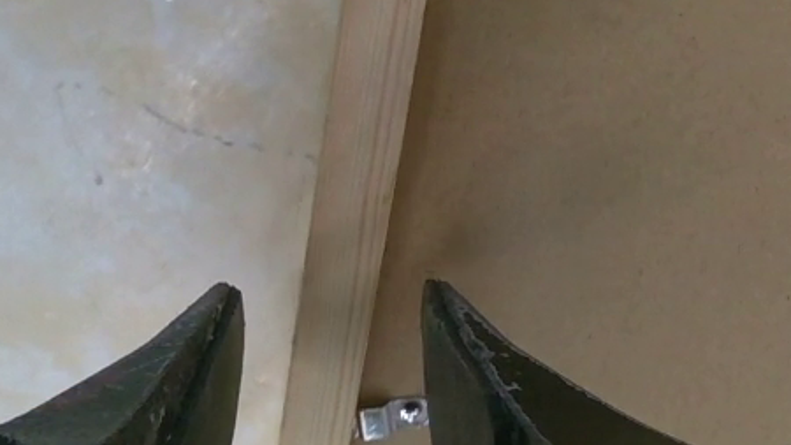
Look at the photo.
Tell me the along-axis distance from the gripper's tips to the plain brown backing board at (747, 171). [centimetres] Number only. 2.8
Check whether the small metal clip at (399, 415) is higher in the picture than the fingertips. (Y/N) N
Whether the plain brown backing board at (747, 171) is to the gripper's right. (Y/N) Y
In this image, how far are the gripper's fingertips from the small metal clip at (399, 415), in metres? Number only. 0.045
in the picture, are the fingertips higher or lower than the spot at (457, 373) higher
